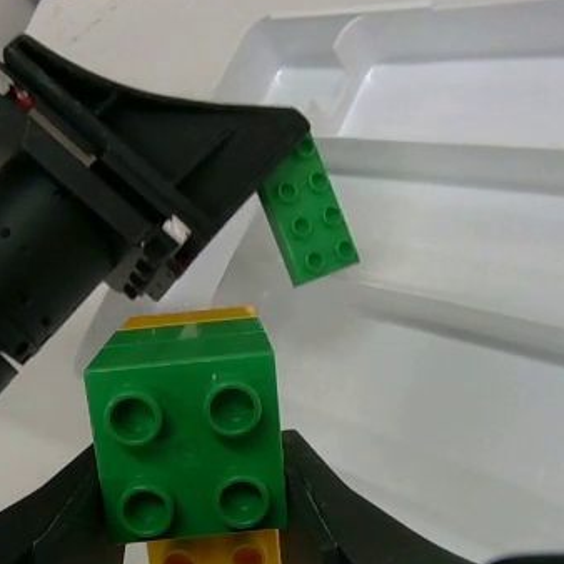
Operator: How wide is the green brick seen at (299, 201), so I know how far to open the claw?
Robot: 1.2 inches.
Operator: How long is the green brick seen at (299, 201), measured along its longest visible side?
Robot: 2.0 inches.
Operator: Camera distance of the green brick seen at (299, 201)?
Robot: 11.1 inches.
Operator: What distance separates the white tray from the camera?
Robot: 11.3 inches.
